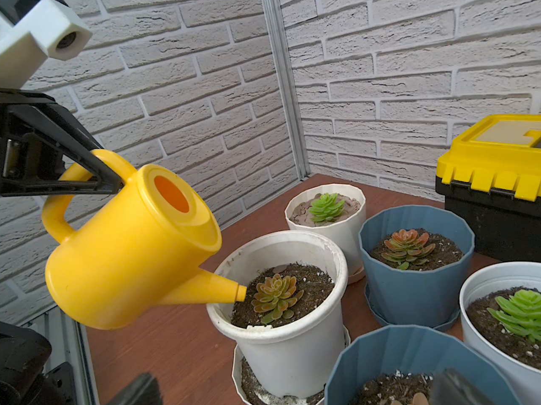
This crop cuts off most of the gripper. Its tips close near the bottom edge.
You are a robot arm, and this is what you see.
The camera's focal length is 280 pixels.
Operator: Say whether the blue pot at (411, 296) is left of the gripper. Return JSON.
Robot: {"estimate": false}
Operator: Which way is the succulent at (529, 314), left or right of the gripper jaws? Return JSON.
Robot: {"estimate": "right"}
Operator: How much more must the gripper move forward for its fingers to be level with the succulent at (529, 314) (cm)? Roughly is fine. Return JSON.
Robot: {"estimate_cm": 14}
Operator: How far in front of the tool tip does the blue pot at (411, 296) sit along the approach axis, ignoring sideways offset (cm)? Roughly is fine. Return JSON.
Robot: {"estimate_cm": 21}
